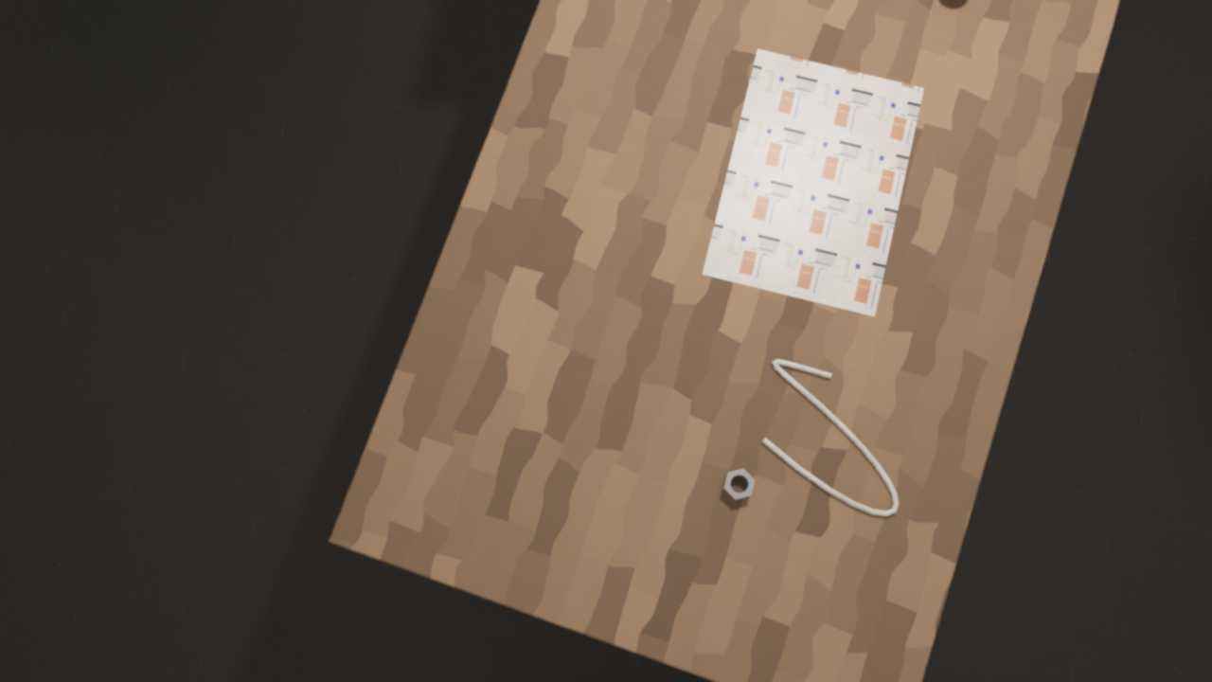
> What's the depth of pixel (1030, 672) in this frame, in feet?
6.6 feet
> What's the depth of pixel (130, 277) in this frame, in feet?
7.0 feet
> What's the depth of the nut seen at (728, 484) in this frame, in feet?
4.6 feet
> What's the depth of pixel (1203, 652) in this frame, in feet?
6.6 feet
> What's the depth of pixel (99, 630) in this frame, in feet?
6.6 feet
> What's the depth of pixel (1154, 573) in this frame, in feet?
6.7 feet
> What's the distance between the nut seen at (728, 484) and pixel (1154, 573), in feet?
3.3 feet
